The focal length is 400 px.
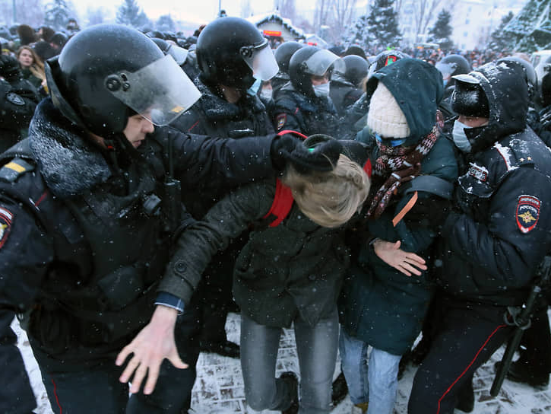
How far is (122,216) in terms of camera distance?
63.8 inches

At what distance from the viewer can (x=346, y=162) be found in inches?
75.6

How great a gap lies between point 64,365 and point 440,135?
2.22 metres

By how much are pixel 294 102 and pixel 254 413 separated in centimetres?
261

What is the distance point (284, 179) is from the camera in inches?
75.7

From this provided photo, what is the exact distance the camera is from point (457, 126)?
226 cm

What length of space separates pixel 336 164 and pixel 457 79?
104 centimetres

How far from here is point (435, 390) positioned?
215 cm

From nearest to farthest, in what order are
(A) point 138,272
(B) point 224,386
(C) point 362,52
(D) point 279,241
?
(A) point 138,272, (D) point 279,241, (B) point 224,386, (C) point 362,52

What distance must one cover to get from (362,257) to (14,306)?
1.75 m

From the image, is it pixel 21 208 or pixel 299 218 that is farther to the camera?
pixel 299 218

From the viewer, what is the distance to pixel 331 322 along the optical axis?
2.38 meters

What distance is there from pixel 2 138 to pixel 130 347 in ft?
12.6

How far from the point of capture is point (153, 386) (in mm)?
1509

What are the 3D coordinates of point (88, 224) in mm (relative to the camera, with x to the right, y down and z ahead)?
(-721, 69, 1539)

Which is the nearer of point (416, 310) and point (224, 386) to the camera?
point (416, 310)

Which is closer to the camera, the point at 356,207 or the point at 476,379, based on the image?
the point at 356,207

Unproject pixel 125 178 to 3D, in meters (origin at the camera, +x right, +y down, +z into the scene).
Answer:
(-0.64, -0.12, 1.70)

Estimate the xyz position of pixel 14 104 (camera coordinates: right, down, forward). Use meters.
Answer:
(-2.63, -1.03, 4.02)

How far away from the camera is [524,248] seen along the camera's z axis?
1895mm

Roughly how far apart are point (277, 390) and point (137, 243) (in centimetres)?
142

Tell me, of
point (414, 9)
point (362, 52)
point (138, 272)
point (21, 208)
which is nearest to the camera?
point (21, 208)

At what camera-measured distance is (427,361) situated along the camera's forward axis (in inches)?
88.4
